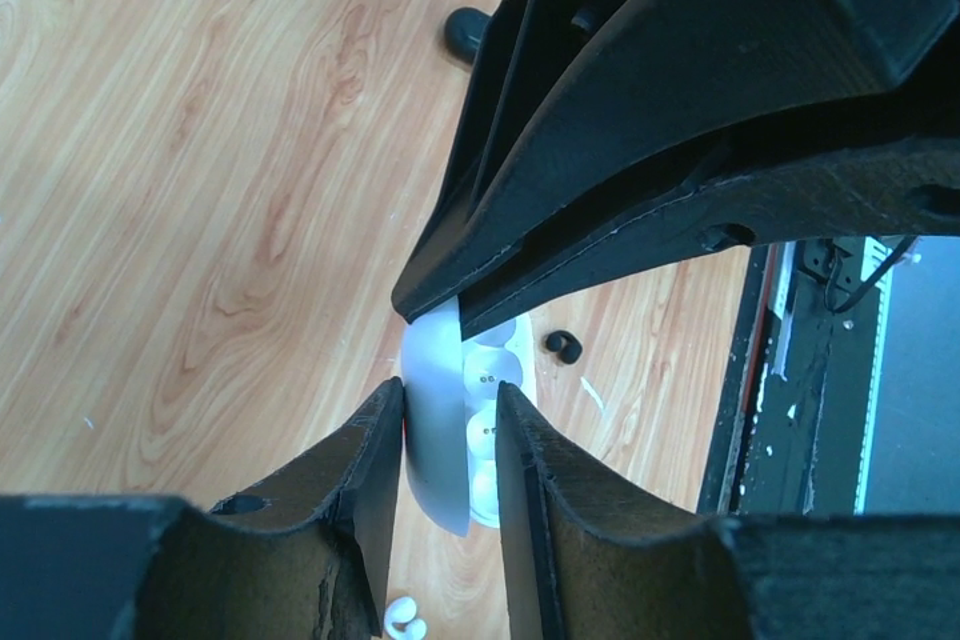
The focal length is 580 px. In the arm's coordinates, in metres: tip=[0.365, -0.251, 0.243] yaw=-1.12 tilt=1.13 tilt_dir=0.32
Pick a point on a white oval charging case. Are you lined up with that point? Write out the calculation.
White oval charging case: at (454, 372)
Spot straight below the gripper: (449, 393)
Error right in the image ~ -0.003 m
Error up in the image ~ 0.004 m
Image right, in the arm's axes = (cos(yaw), sin(yaw)) = (cos(-1.12), sin(-1.12)) = (0.436, -0.900)
Image up, in the arm's axes = (-sin(yaw), cos(yaw)) = (0.900, 0.436)
Move = error right * image right + error up * image up = -0.003 * (0.436, -0.900) + 0.004 * (0.900, 0.436) = (0.002, 0.004) m
New position = tip + move = (0.365, -0.251) + (0.002, 0.004) = (0.367, -0.247) m
Length of the move = sqrt(0.002**2 + 0.004**2) = 0.004 m
Lined up (within 0.02 m)? 0.004 < 0.02, so yes
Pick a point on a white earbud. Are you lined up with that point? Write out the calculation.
White earbud: at (403, 607)
Spot straight below the gripper: (449, 393)
Error right in the image ~ 0.038 m (as if seen from straight overhead; perspective puts the point's pixel left of the landing spot)
Error up in the image ~ -0.108 m
Image right, in the arm's axes = (cos(yaw), sin(yaw)) = (cos(-1.12), sin(-1.12)) = (0.436, -0.900)
Image up, in the arm's axes = (-sin(yaw), cos(yaw)) = (0.900, 0.436)
Move = error right * image right + error up * image up = 0.038 * (0.436, -0.900) + (-0.108) * (0.900, 0.436) = (-0.081, -0.081) m
New position = tip + move = (0.365, -0.251) + (-0.081, -0.081) = (0.284, -0.332) m
Length of the move = sqrt((-0.081)**2 + (-0.081)**2) = 0.115 m
Lined up (within 0.02 m)? 0.115 >= 0.02, so no
